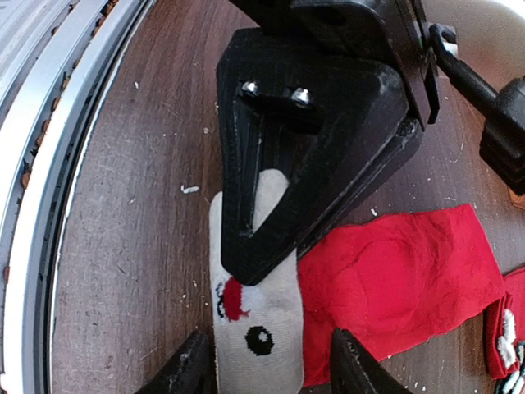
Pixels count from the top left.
**How far must you still advance to be level with the sock seen at (398, 279) (mm)? Tell me briefly.**
Approximately 26 mm.

**Looking at the image, is the sock seen at (398, 279) situated on the gripper's left or right? Tell me briefly.**
Should be right.

